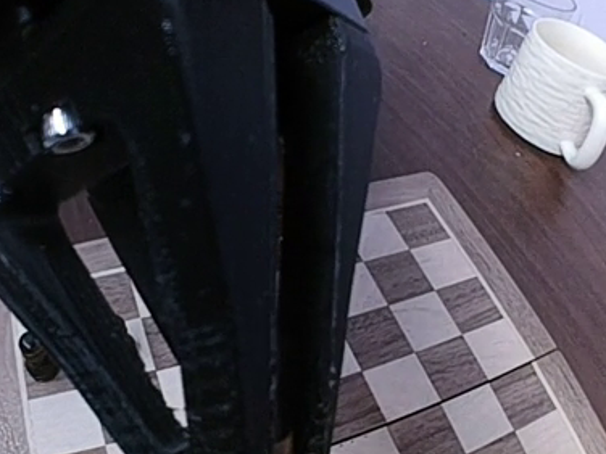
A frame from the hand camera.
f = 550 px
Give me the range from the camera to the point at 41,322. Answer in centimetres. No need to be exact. 8
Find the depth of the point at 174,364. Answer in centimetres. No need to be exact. 24
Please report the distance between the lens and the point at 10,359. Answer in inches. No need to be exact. 9
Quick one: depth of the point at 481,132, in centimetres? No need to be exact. 44
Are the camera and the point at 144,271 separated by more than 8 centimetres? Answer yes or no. yes
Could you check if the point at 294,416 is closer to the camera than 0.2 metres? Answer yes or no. yes
